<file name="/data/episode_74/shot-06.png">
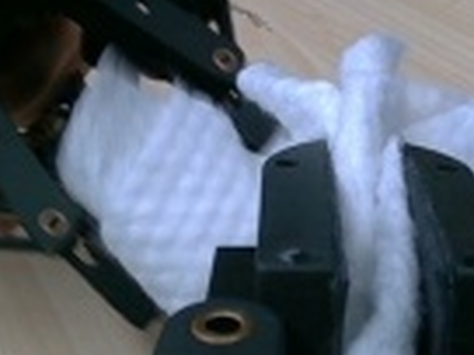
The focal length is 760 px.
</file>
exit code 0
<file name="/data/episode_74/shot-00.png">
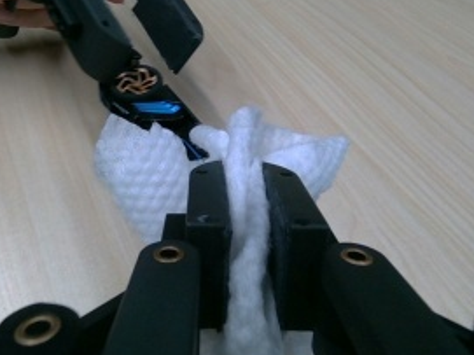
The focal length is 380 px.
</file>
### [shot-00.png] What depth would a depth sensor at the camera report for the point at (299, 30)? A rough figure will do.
31 cm.

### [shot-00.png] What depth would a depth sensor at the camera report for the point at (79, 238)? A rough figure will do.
18 cm.

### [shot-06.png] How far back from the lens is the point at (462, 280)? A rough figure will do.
7 cm.

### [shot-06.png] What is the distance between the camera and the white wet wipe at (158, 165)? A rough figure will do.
16 cm.

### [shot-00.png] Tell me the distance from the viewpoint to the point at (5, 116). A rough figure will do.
22 cm.

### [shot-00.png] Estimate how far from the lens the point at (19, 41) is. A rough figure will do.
26 cm.

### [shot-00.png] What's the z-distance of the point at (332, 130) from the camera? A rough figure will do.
24 cm.

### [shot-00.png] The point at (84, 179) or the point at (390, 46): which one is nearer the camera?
The point at (84, 179).

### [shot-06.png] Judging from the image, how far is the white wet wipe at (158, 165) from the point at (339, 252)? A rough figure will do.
8 cm.

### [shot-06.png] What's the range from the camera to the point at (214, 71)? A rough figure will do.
18 cm.

